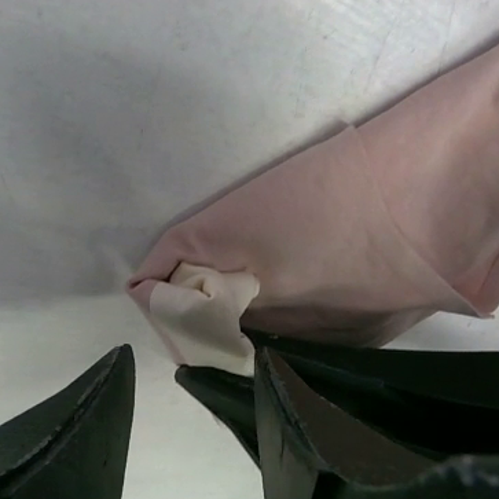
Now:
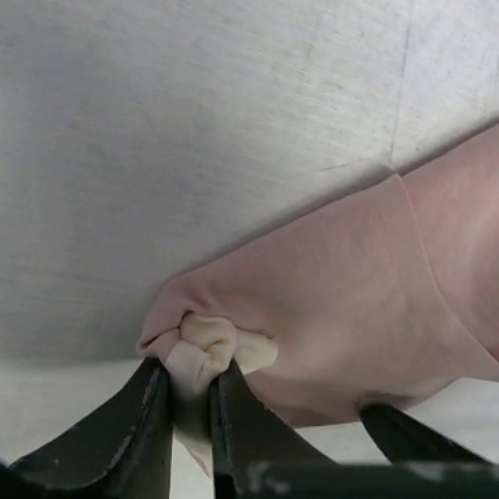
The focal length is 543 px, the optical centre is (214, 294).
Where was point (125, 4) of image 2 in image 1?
[263, 24]
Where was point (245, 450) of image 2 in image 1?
on the gripper
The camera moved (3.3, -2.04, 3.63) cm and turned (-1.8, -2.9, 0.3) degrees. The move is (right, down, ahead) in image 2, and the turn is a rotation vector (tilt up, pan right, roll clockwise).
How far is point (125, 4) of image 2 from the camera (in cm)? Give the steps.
Match in image 1: (263, 24)
Lens distortion: small
Corrected for the turn = (263, 24) rotated by (1.8, 2.9, -0.3) degrees = (290, 0)
Disparity in x = 290 − 125 = 165 px
Pixels from centre = 290 − 214 = 76 px
Depth = (focal length × move right − pixels from centre × move ahead) / disparity = (543 × 3.3 − 76 × 3.63) / 165 = (1791.9 − 275.88) / 165 = 1516.02 / 165 = 9.2 cm
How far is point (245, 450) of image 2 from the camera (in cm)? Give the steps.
Match in image 1: it moves with the camera, so can't triangulate
Depth by eye ≈ 7.9 cm
